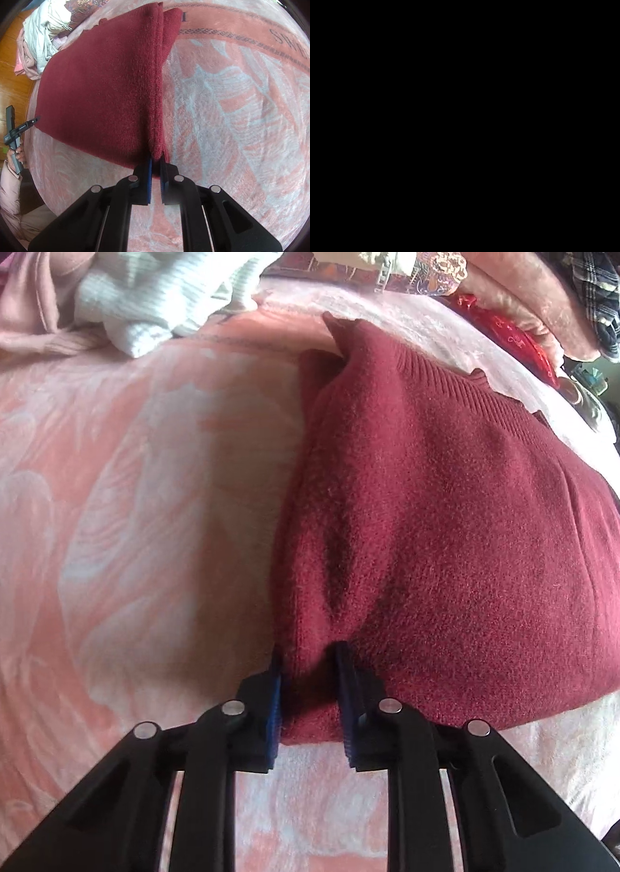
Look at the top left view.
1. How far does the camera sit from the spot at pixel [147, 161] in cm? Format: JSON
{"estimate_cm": 10}
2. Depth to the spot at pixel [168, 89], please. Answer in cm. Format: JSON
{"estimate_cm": 13}
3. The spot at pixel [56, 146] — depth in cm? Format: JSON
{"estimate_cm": 20}
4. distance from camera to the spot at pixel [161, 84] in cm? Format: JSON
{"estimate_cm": 12}
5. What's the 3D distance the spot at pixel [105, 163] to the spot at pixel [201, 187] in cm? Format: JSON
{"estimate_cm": 12}
